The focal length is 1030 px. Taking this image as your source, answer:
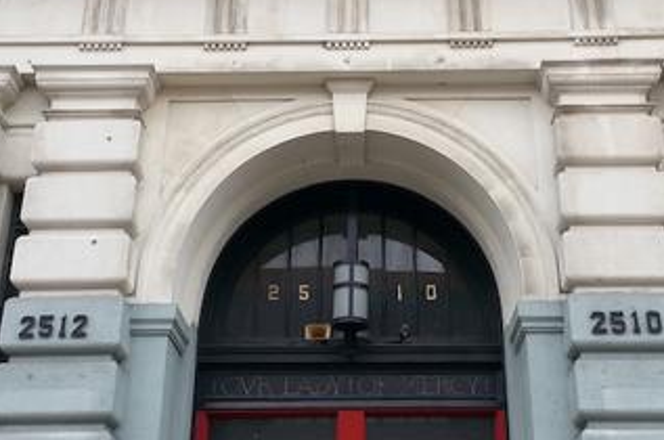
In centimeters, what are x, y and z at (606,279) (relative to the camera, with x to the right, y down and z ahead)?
(216, 47, 805)

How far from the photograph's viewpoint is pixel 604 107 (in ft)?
28.4

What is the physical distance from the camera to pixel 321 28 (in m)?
9.18

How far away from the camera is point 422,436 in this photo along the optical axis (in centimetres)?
901

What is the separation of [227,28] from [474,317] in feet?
11.4

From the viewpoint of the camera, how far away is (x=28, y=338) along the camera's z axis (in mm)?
8054

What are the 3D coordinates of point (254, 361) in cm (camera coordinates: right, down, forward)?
(-68, 125, 921)

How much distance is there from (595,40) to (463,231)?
2.14 metres

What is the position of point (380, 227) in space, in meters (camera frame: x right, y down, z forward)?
(0.46, 0.07, 9.80)

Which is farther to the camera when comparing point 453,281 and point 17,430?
point 453,281

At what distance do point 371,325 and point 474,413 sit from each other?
1.18 m

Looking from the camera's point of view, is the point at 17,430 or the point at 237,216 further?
the point at 237,216

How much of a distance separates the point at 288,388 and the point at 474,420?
166 cm

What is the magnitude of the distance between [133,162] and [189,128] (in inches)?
27.0

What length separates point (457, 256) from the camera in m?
9.67

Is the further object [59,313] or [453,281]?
[453,281]

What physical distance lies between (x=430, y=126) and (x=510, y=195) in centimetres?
95

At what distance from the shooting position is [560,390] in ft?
26.4

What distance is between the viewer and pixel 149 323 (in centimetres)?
830

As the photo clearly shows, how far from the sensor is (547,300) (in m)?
8.25

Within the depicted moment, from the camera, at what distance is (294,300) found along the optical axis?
31.1 ft
